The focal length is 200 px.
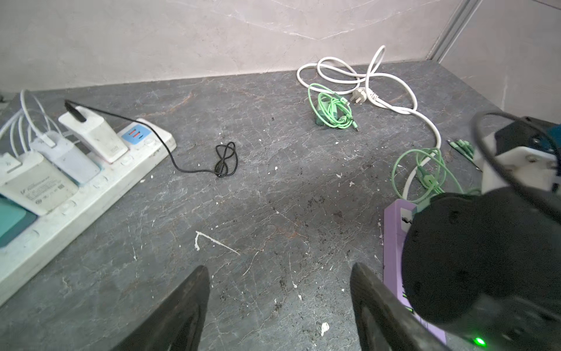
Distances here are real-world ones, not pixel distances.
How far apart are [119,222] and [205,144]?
16.7 centimetres

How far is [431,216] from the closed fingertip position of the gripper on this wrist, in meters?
0.091

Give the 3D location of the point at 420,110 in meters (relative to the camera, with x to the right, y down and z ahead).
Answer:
(0.342, -0.127, 0.479)

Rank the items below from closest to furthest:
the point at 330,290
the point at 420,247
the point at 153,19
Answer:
the point at 420,247
the point at 330,290
the point at 153,19

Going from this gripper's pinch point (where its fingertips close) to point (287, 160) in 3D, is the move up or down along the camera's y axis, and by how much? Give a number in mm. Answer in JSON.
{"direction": "up", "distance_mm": 61}

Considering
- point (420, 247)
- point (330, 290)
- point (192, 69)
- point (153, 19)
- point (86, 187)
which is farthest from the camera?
point (192, 69)

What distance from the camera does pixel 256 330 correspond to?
0.217 metres

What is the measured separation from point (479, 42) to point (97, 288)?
0.982 m

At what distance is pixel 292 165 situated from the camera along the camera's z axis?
0.353 metres

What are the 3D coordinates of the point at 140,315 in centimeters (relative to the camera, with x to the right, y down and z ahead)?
(-15.6, 15.4, 21.7)

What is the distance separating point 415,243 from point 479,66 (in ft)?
2.490

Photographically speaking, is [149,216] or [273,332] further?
[149,216]

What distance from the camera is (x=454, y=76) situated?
0.591 meters

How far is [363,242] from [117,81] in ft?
1.995

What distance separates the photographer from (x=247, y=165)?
34.5 centimetres

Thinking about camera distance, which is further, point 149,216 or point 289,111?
point 289,111

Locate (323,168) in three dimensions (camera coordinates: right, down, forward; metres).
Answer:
(0.076, 0.002, 0.355)

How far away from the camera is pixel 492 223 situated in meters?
0.078

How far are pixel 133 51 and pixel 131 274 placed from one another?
437 millimetres

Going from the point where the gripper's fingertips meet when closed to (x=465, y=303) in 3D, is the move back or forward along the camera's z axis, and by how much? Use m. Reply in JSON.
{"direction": "back", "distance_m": 0.017}

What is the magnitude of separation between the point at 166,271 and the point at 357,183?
0.307 meters

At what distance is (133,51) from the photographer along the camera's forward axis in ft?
1.433

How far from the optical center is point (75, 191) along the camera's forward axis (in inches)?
10.22

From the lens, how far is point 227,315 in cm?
22.3

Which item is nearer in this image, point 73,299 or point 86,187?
point 73,299

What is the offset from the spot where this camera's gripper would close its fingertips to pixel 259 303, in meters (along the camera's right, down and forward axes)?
(-0.024, 0.101, 0.138)

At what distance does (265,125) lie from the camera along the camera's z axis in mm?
407
